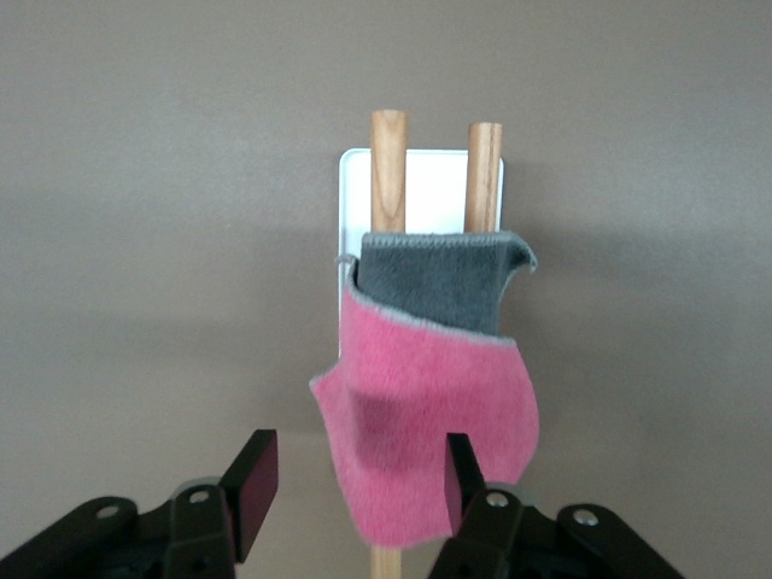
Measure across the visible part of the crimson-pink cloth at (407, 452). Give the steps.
True size ≈ 10.3 cm
Edges: (373, 544), (454, 329)
Apparent size = √((454 - 373)² + (544 - 329)²) = 230 px
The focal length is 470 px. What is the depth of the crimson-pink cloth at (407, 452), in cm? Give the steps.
Depth = focal length × true size / apparent size = 470 × 10.3 / 230 = 21.0 cm
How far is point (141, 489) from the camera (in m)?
0.355
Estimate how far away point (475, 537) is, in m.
0.095
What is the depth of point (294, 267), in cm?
32.3
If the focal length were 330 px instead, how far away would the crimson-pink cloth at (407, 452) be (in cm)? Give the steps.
Depth = focal length × true size / apparent size = 330 × 10.3 / 230 = 14.8 cm
